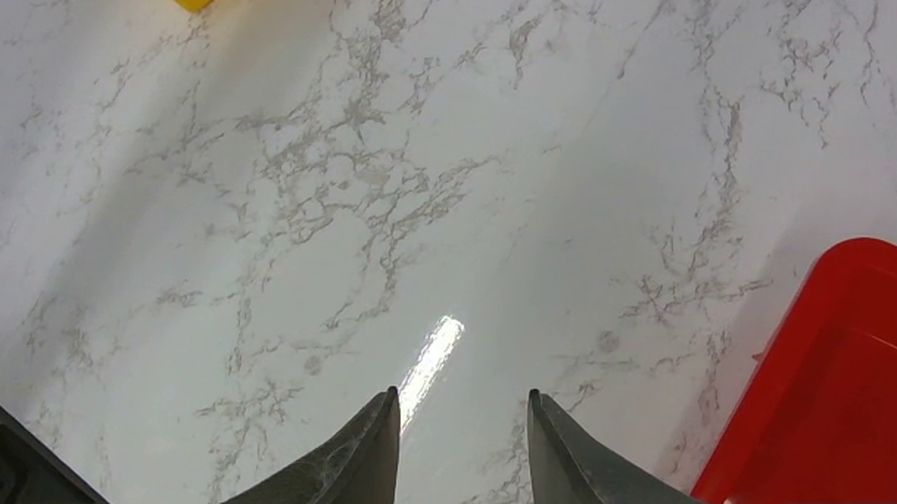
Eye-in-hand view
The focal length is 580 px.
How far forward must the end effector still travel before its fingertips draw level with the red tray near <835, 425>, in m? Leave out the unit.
0.076
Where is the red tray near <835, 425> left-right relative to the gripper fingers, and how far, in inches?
right 7.9
